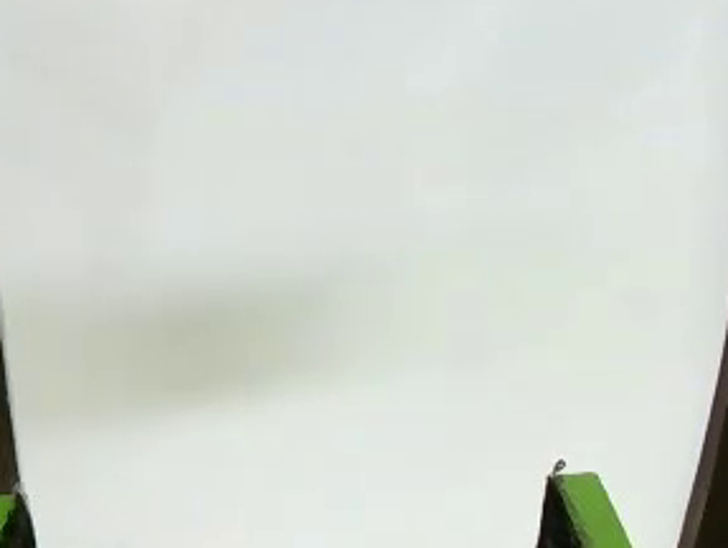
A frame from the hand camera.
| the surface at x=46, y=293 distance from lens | 18.1 centimetres |
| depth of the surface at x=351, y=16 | 19.1 centimetres |
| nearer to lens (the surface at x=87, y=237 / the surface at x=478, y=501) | The surface at x=87, y=237 |
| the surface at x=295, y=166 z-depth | 19.7 centimetres |
